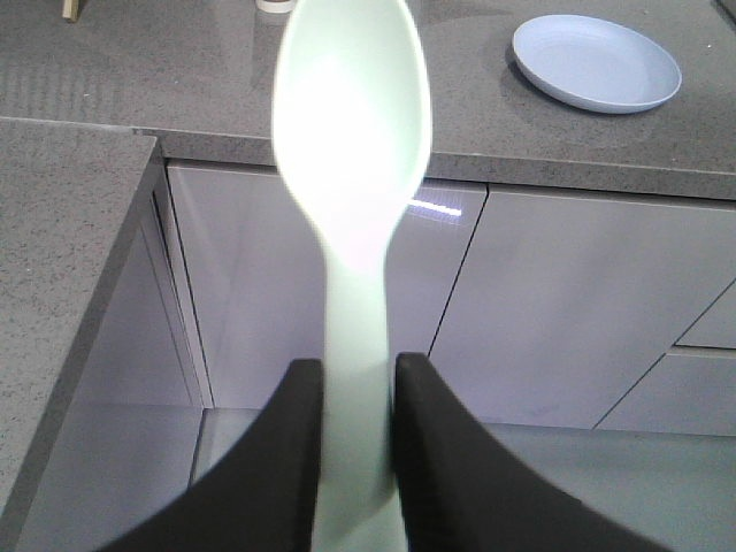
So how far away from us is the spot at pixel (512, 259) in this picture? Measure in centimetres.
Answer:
82.2cm
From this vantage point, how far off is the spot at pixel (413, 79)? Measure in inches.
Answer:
5.5in
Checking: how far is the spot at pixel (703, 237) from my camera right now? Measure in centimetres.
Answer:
77.5cm
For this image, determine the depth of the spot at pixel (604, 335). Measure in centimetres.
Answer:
96.7cm
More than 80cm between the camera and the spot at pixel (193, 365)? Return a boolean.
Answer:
True
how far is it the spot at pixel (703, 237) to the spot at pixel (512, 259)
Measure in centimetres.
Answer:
25.1cm
